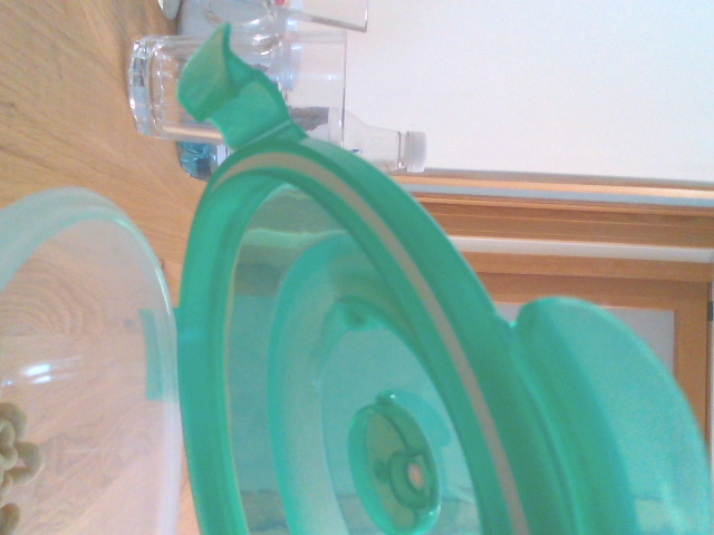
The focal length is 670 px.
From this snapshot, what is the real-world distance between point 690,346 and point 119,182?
324.5cm

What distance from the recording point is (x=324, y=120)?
1.667ft

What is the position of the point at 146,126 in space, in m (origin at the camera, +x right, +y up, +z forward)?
(-0.144, 0.092, 0.462)

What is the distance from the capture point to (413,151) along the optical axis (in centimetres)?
61.7

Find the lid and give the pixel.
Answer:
(224, 336)

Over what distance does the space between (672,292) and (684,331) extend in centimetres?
19.3

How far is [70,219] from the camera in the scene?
360 mm

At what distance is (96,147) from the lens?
397 millimetres

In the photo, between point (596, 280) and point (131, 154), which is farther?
point (596, 280)

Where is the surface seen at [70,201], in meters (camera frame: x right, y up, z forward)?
(-0.153, 0.032, 0.362)

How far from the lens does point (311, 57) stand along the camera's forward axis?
18.55 inches

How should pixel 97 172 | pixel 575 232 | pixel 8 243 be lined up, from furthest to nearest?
1. pixel 575 232
2. pixel 97 172
3. pixel 8 243

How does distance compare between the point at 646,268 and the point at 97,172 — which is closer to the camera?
the point at 97,172

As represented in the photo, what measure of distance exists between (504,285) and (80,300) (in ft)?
9.65

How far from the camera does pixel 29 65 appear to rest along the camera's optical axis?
314 mm

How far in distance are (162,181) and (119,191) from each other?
0.314ft

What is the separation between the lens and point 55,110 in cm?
34.1

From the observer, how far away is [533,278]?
318.0 cm
